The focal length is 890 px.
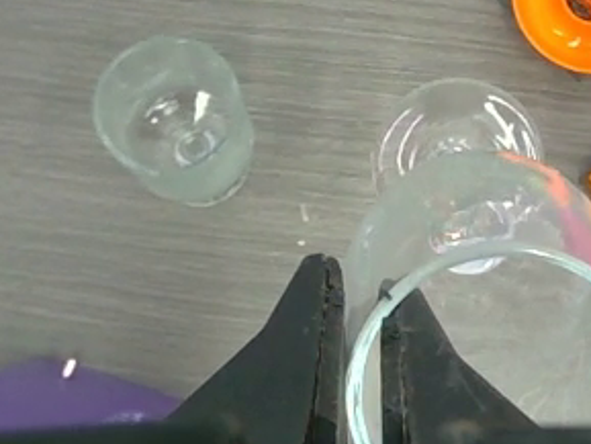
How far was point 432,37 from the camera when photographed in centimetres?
53.6

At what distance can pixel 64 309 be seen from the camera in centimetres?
52.1

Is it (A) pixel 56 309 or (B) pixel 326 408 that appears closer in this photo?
(B) pixel 326 408

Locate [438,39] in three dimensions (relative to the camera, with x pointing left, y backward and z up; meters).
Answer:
(-0.089, -0.535, 0.112)

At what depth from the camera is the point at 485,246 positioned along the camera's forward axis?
0.468ft

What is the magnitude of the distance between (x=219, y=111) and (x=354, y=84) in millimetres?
131

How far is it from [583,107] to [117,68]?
0.911 ft

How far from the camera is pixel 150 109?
440mm

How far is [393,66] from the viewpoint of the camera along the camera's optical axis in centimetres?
53.4

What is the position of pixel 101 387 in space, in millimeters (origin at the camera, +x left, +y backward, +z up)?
(98, -470, -85)

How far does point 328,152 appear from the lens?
20.79 inches

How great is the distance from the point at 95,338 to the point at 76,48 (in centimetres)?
17.4

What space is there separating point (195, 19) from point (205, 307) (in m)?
0.175

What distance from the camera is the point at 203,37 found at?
542mm

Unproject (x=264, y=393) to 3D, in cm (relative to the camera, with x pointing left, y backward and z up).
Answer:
(0.3, -9.2, -1.8)

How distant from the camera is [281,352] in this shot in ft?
0.342

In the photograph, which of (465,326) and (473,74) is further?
(473,74)

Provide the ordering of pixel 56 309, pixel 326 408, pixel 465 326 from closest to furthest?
pixel 326 408
pixel 465 326
pixel 56 309

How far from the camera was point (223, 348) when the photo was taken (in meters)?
0.513

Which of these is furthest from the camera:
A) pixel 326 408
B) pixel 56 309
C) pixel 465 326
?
pixel 56 309

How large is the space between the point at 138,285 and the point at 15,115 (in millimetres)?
126

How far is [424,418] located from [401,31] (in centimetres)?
47.6

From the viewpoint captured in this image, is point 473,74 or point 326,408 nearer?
point 326,408
